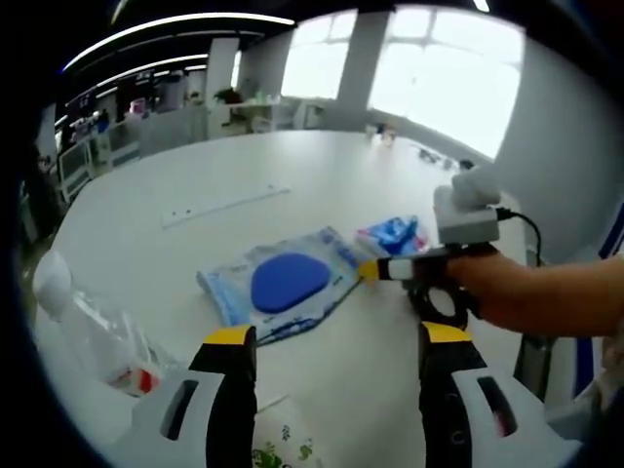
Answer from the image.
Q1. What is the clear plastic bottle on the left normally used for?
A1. It is normally used for holding liquid, such as a drink.

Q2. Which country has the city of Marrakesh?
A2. Morocco

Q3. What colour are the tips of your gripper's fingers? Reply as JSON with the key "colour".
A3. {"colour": "yellow"}

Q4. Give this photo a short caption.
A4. Gripper view of an office tabletop

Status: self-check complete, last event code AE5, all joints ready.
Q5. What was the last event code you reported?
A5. AE5

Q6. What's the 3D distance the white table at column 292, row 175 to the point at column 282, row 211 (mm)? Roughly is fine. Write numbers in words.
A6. one hundred eighty millimetres

